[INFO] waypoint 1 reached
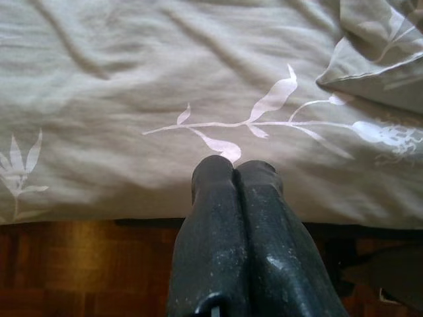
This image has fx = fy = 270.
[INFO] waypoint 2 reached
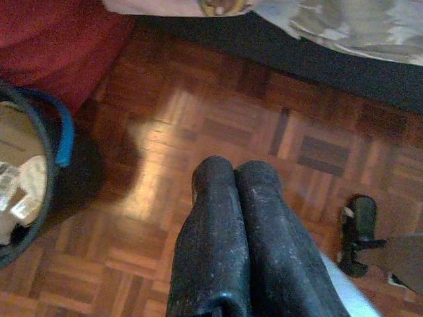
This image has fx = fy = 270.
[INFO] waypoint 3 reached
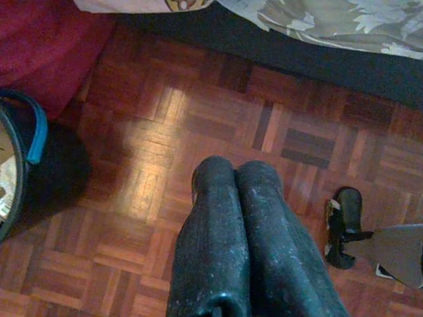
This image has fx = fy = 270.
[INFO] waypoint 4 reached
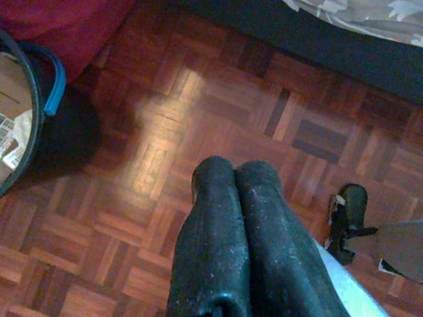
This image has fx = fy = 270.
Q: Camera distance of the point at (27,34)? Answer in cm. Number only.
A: 46.0
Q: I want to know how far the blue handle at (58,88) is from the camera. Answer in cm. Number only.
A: 40.3
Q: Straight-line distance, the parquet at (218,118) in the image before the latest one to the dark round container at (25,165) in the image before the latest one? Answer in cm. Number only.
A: 42.3
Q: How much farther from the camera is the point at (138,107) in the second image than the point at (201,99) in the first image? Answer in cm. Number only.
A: 42.0
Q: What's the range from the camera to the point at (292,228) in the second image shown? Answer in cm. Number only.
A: 6.2
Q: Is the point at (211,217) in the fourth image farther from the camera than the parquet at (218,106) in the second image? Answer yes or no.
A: no
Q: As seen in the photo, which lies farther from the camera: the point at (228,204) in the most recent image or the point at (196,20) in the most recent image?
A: point at (196,20) in the most recent image
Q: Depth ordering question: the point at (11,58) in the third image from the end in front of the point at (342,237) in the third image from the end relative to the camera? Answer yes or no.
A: yes
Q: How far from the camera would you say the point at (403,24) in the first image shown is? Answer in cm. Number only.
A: 21.6
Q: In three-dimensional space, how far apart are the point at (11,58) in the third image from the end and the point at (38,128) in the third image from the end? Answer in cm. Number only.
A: 12.8
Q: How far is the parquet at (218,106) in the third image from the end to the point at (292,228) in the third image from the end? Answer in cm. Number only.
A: 62.2
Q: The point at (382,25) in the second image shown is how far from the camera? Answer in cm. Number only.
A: 36.9
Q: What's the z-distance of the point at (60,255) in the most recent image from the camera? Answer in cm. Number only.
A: 69.4
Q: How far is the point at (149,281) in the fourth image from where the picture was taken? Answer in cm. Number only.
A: 69.0
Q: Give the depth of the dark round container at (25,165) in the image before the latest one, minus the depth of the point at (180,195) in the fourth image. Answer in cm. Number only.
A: -29.4
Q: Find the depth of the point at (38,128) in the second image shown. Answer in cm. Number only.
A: 37.0
